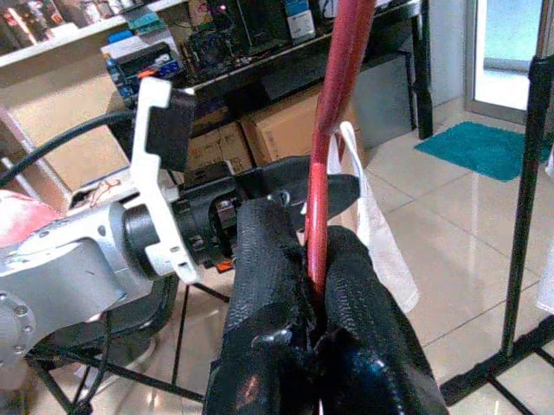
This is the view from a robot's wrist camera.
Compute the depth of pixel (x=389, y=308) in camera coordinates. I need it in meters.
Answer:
0.064
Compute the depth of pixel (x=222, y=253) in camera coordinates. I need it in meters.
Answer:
0.212
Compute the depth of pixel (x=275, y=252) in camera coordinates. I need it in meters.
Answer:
0.071
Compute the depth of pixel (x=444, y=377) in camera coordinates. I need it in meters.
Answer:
0.843
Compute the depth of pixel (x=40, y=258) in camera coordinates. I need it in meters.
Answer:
0.196
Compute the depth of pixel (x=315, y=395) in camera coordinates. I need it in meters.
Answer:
0.061
